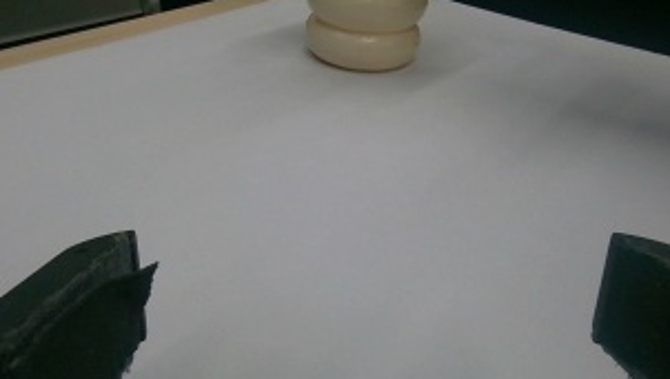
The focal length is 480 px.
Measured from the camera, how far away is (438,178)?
0.301 meters

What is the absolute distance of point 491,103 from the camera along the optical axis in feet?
1.292

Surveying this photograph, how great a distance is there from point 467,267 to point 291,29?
33.1 centimetres

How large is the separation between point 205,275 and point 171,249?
2.5cm

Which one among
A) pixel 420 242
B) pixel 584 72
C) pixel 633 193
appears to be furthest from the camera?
pixel 584 72

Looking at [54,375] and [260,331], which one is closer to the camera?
[54,375]

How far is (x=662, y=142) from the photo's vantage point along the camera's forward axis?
0.365 metres

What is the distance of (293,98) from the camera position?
0.369 m

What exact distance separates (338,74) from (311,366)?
0.920 feet

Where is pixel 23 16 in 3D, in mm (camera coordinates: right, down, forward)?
(-979, -543, 1520)

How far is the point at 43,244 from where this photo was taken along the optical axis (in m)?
0.226

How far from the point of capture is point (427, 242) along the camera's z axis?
25.2cm

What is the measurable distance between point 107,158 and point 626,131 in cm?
37.0

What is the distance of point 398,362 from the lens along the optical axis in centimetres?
19.2

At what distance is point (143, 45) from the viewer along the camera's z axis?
1.397 feet

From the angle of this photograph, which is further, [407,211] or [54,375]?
[407,211]

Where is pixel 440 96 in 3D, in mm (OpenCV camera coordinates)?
(85, -75, 396)

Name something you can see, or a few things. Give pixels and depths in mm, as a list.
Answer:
- cup (367,21): 389 mm
